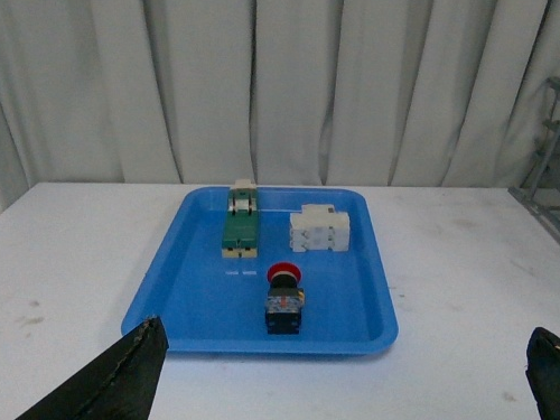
Question: Compute the depth of pixel (305,386) in camera coordinates. Give it in centimetres.
Answer: 40.2 centimeters

Question: For the log: distance between pixel (21,205) and pixel (117,12) (centimetres)?
Answer: 33.8 centimeters

Question: Are the camera and pixel (117,12) separated by more than 43 centimeters? (yes/no)
Answer: Yes

Question: Guess how far pixel (204,190) is from the lens. Give it in centimetres.
Answer: 68.6 centimeters

Question: Need depth of pixel (485,94) from the camera. Give it in centimetres.
Answer: 65.8 centimeters

Question: How far into the scene is pixel (21,205), counting from the camera (centimetres)?
Answer: 72.7 centimeters

Question: From this vantage point, how far off is pixel (140,76) (centimetres)?
Answer: 67.2 centimeters

Question: Give the depth of pixel (142,111) relative to the camera. Give it in centimetres.
Answer: 70.0 centimeters

